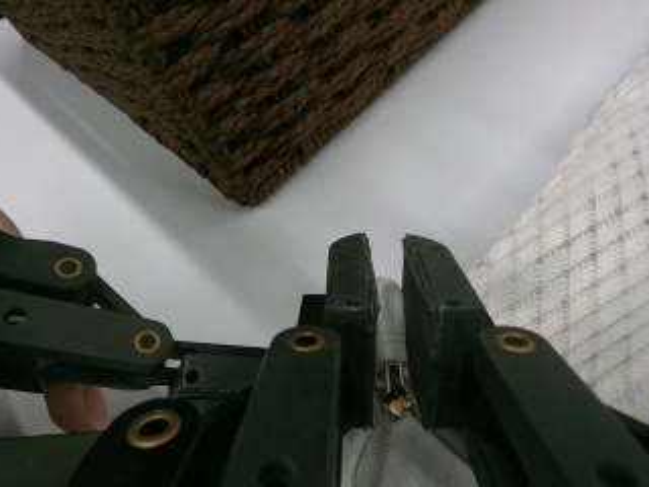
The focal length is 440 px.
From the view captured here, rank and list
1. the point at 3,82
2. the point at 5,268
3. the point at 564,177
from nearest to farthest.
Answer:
the point at 5,268
the point at 564,177
the point at 3,82

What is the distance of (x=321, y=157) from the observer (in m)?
0.18

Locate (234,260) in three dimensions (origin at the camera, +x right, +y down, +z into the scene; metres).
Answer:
(-0.033, 0.006, 0.165)

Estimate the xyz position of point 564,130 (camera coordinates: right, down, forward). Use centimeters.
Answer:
(8.6, -4.0, 15.3)

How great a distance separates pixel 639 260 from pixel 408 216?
7.1 cm

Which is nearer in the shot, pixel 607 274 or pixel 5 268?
pixel 5 268

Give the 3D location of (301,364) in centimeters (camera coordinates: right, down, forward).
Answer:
(-0.3, 1.7, 6.3)

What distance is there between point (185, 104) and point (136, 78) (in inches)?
0.89

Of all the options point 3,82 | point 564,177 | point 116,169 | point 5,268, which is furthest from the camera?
point 3,82

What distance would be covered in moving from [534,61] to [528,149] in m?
0.05

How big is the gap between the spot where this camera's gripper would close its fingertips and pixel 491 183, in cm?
6.5

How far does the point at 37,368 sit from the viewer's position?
9.0 centimetres

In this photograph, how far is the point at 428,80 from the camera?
0.18 meters

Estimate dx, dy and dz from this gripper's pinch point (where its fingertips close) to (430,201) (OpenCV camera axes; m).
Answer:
(0.023, -0.023, 0.042)

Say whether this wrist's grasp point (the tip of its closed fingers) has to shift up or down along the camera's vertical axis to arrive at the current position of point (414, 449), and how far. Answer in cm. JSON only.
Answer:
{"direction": "down", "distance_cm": 3.8}

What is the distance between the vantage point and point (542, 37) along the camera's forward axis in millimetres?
178

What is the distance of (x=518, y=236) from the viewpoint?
0.453 ft

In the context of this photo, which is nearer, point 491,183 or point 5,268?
point 5,268

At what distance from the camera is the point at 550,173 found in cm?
14.6

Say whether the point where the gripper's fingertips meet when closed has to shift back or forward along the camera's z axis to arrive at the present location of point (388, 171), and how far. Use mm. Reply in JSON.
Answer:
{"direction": "forward", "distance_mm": 55}

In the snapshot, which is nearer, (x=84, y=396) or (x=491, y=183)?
(x=84, y=396)

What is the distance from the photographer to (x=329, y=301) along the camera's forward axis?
0.07 meters

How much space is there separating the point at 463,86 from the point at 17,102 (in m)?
0.26

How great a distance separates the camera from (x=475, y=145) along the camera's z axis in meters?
0.16

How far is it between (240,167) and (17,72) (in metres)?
0.23

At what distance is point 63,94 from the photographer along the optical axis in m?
0.26

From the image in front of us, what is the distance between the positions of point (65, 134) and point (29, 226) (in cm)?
5.7
